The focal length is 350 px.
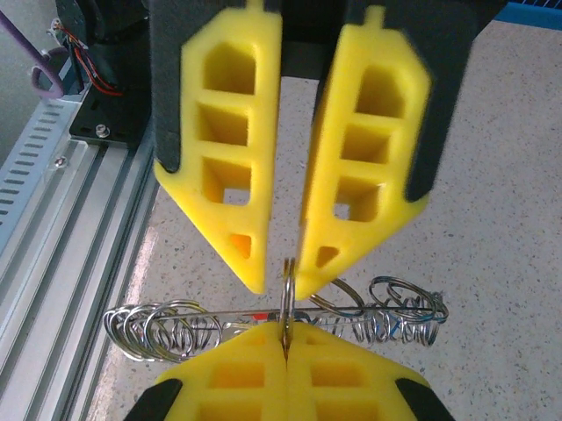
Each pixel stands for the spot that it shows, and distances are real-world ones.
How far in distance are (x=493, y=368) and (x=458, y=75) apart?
308 millimetres

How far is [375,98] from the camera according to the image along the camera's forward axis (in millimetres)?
77

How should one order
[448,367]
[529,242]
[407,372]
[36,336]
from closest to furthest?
1. [407,372]
2. [36,336]
3. [448,367]
4. [529,242]

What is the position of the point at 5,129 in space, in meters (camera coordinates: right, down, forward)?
(-0.288, -0.088, 0.354)

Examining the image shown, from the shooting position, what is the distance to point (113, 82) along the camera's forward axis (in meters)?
0.36

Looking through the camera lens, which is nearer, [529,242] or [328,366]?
[328,366]

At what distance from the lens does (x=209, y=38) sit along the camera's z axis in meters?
0.07

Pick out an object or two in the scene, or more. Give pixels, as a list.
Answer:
- keyring [176, 329]
- ring [287, 294]

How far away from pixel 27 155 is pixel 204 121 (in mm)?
359

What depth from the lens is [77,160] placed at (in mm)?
343

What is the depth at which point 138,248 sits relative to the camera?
1.010 ft

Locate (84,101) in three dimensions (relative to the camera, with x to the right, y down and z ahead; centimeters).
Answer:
(-21.3, -12.2, 36.7)

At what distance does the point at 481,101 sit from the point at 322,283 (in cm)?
47.0

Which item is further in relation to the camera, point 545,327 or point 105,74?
point 105,74

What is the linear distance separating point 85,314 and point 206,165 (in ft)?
0.86

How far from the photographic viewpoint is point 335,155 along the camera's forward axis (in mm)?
73

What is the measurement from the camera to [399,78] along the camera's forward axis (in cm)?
7.0

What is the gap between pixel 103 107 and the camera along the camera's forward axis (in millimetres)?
365
